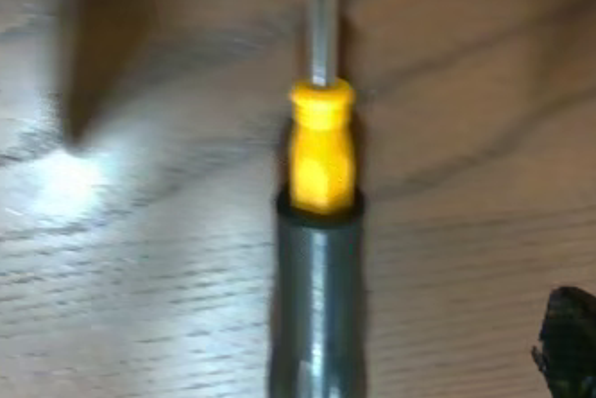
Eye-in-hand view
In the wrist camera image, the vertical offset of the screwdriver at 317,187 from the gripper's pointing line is 0.017 m up.
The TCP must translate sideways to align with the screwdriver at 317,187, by 0.011 m to the right.
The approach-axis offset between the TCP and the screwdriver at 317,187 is 0.019 m.
